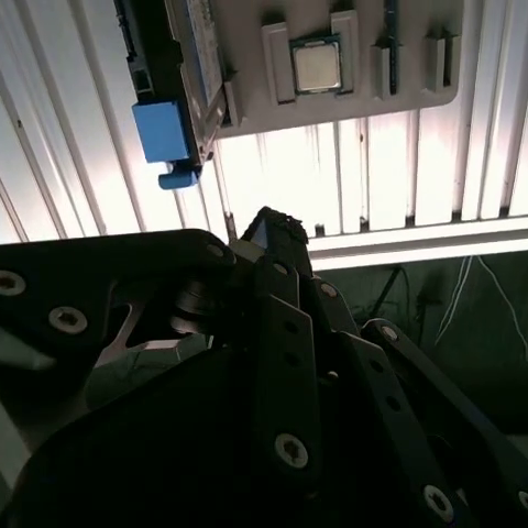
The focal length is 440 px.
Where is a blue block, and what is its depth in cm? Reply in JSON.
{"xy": [158, 121], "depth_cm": 19.3}
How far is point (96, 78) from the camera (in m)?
0.338
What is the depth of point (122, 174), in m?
0.378
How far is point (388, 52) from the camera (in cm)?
29.0
